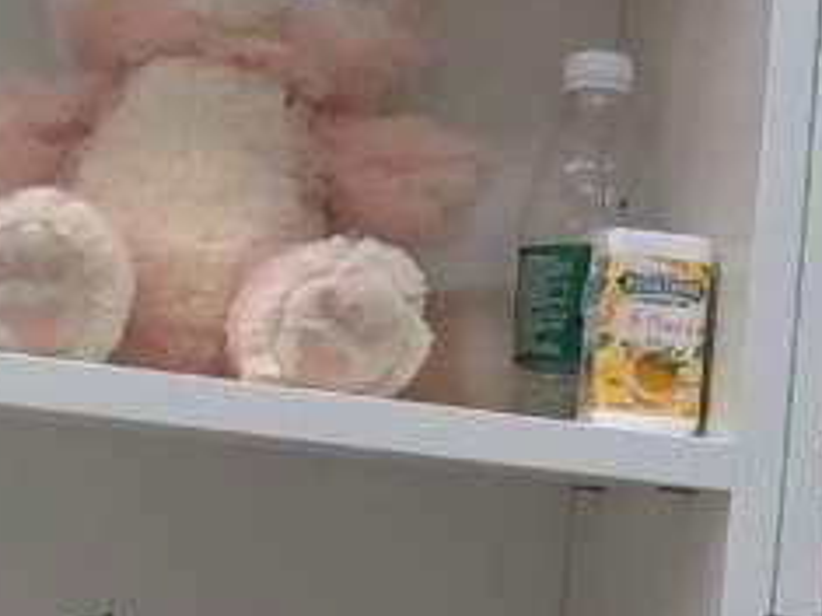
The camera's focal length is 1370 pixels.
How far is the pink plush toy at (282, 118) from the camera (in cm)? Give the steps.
Real span: about 20.8 cm
Edge pixels: (1, 84), (470, 141)
Span in the image = sqrt((470 - 1)^2 + (141 - 84)^2) = 472 px
Depth = focal length * real span / span in the image = 1370 * 20.8 / 472 = 60.4 cm
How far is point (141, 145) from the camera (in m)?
0.585
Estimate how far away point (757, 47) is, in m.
0.521
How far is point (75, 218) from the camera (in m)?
0.490
